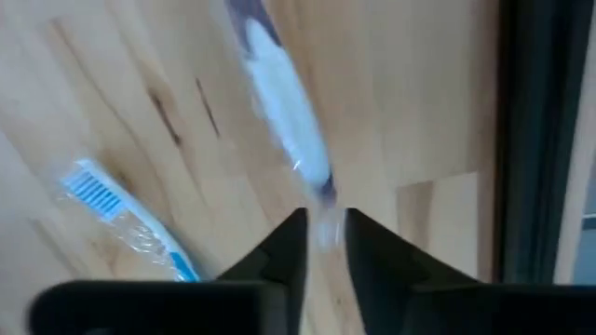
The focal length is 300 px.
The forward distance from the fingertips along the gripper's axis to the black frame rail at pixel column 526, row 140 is 3 cm.
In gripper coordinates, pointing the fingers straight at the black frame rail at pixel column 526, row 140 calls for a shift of 9 cm right and 2 cm up.
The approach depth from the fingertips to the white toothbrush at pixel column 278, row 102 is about 4 cm.
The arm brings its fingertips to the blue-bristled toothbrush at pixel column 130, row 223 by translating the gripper 10 cm left, 3 cm down and 5 cm forward.
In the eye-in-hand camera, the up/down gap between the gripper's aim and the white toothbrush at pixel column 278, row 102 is 4 cm up.
